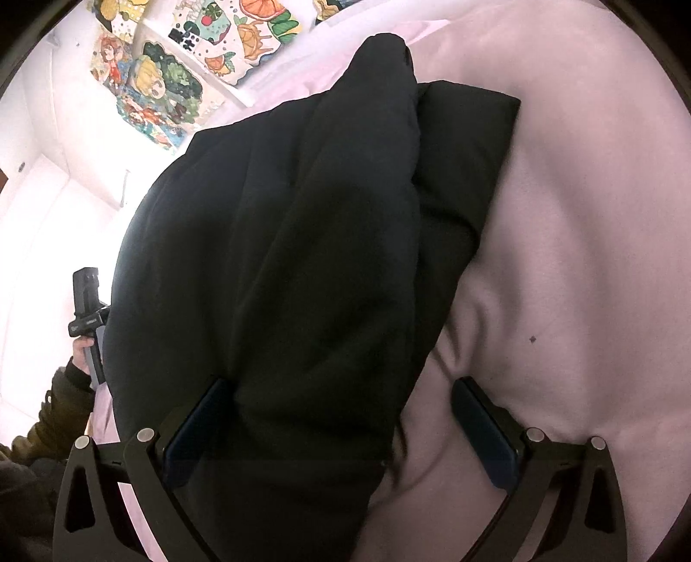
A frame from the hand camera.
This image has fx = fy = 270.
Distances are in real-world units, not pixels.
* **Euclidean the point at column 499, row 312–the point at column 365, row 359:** 47 millimeters
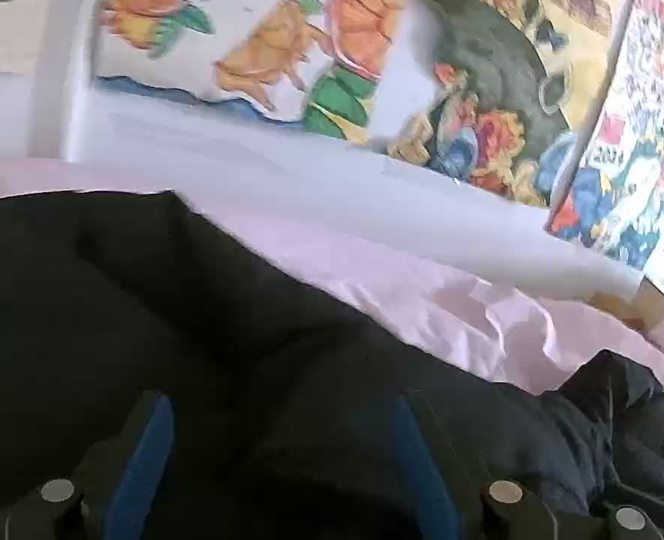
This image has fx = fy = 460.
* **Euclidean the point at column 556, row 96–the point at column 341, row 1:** 252 millimeters
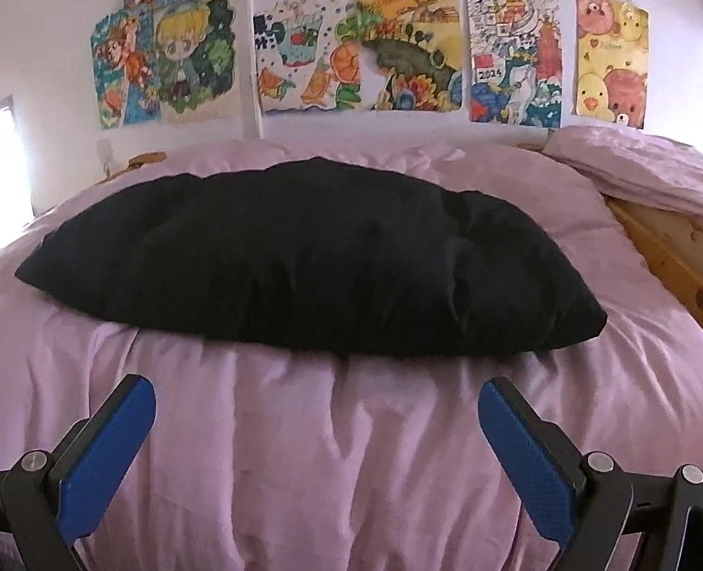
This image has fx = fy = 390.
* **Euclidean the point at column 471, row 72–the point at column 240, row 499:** 974 millimeters
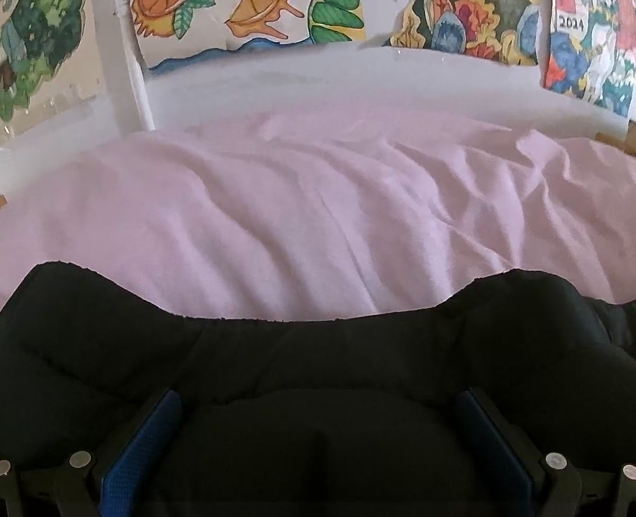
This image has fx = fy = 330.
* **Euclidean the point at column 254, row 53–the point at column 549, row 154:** 337 millimeters
